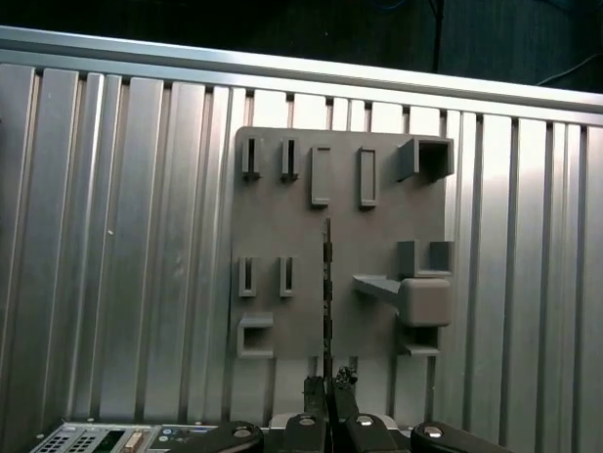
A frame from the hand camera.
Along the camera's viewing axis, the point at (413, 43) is one hundred twenty-one centimetres out.
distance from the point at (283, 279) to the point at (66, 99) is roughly twenty-six centimetres
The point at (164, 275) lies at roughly thirty-six centimetres from the camera.
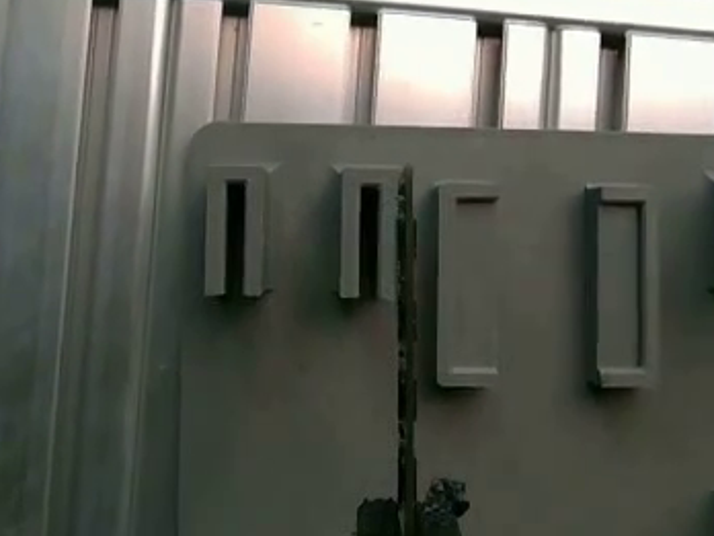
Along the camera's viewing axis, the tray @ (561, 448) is twenty-five centimetres out.
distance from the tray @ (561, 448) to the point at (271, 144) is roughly twelve centimetres
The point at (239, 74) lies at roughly twenty-five centimetres from the camera.
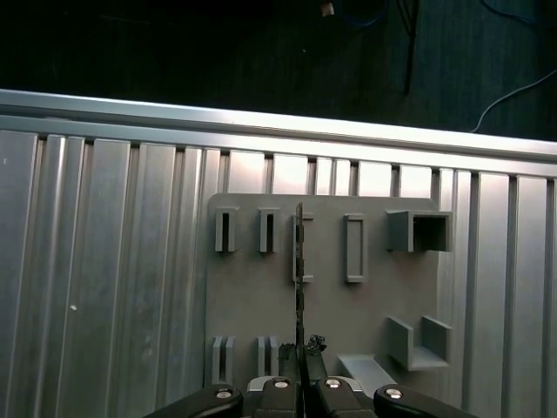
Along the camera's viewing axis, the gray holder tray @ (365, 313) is thirty-one centimetres out.
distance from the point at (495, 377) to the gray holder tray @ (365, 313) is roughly fourteen centimetres
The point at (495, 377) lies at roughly thirty-two centimetres from the camera.
